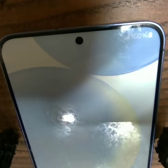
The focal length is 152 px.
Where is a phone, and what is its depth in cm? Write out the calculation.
Pixel: (85, 93)
Endpoints: (10, 94), (159, 94)
Apparent size = 159 − 10 = 149 px
Physical size ≈ 7.5 cm
Depth = focal length × physical size / apparent size = 152 × 7.5 / 149 = 7.7 cm
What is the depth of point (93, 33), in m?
0.065
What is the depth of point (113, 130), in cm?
8.6
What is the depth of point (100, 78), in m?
0.073
